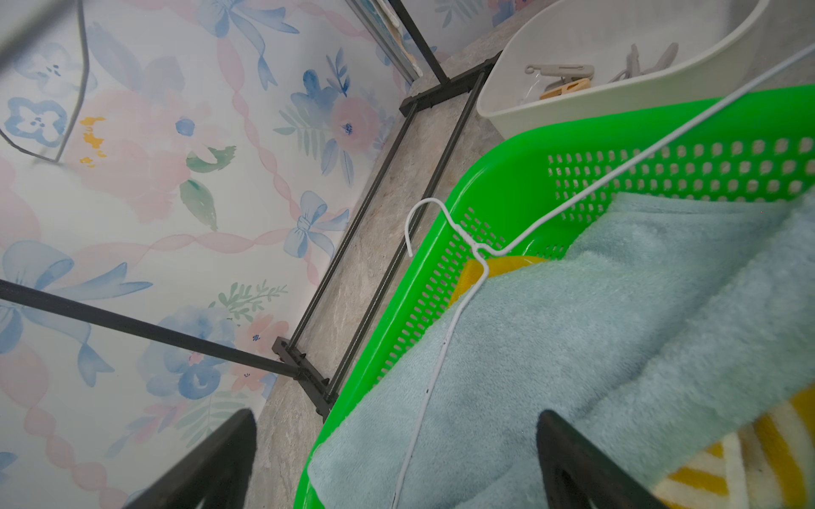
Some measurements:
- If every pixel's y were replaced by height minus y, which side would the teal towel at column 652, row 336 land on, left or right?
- right
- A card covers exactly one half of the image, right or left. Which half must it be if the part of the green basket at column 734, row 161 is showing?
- left
